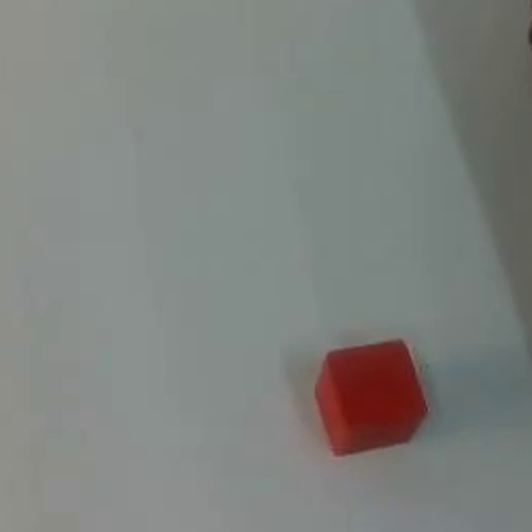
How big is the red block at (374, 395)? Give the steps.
Real size ≈ 3.5 cm
Opposite edges: (320, 406), (420, 386)
Size in the image = sqrt((420 - 320)^2 + (406 - 386)^2) = 102 px
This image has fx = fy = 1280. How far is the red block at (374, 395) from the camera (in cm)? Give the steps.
Depth = focal length * real size / size in the image = 1280 * 3.5 / 102 = 43.9 cm
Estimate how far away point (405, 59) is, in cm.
52.7
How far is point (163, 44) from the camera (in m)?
0.504
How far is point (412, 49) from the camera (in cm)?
53.0
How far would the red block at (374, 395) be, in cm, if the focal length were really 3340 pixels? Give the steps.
Depth = focal length * real size / size in the image = 3340 * 3.5 / 102 = 114.6 cm
